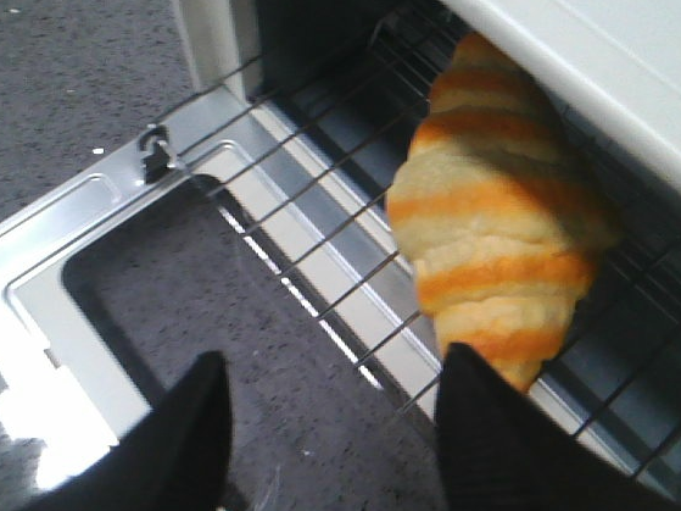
Q: how about pixel (294, 83), is it farther than 70 centimeters from the camera
(Y/N)
A: N.
Q: Who is nearer to the camera, pixel (323, 427) or pixel (490, 205)? Answer in a sentence.
A: Pixel (490, 205) is closer.
Q: Judging from the image, how far is pixel (22, 387) from pixel (401, 456)? Answer in cm. Tell me briefly.
A: Looks like 16.9 centimeters.
Q: What distance separates pixel (38, 295) from the camera? Answer in cm. Tell me briefly.
A: Close to 26.9 centimeters.
